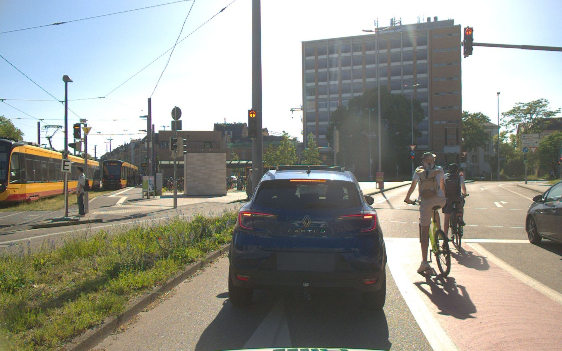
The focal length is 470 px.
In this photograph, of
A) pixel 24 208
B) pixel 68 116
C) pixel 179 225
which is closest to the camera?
pixel 179 225

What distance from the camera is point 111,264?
6.46 metres

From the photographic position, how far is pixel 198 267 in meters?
7.30

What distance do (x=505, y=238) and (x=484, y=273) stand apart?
453cm

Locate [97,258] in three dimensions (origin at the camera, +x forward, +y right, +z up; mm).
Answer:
(7456, -2967, -1288)

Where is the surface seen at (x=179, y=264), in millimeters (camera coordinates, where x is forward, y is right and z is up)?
(6978, -1566, -1298)

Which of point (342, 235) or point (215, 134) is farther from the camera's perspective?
point (215, 134)

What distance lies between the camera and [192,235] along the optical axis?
8614 millimetres

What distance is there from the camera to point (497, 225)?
14.1 metres

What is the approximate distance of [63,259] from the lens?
24.1 feet

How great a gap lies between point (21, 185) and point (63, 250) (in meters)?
20.4

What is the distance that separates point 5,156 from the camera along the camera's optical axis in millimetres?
24288

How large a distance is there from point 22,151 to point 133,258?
74.4 ft

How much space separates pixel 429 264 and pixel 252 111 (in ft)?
26.6

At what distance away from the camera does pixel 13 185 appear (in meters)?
24.2

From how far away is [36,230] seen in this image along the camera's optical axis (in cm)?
1379

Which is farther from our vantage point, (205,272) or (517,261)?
(517,261)

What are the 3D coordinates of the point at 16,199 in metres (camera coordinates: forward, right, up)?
(24.55, -13.96, -1.33)

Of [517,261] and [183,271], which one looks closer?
[183,271]

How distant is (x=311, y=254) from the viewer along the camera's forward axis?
16.3 ft

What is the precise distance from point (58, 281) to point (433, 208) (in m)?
5.44

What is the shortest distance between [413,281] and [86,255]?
16.7 ft

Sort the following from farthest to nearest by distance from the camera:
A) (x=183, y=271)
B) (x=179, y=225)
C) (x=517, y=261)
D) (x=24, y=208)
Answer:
1. (x=24, y=208)
2. (x=179, y=225)
3. (x=517, y=261)
4. (x=183, y=271)
